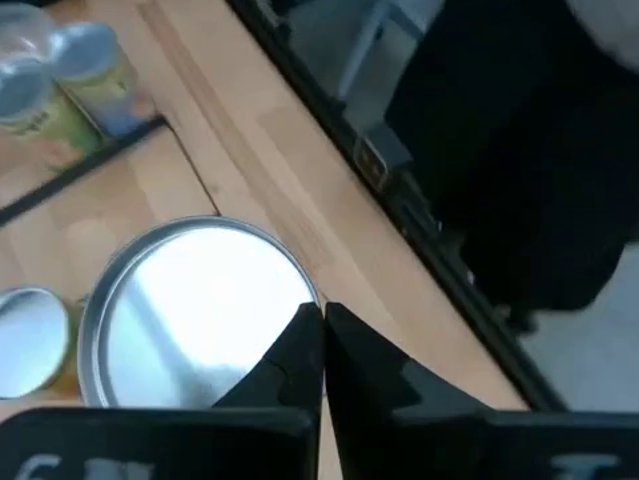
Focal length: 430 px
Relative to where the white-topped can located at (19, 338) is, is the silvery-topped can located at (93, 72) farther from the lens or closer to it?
farther
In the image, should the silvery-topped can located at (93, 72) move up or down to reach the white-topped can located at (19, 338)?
down
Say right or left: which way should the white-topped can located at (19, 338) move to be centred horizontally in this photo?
right
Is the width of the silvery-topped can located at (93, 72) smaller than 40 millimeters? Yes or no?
no
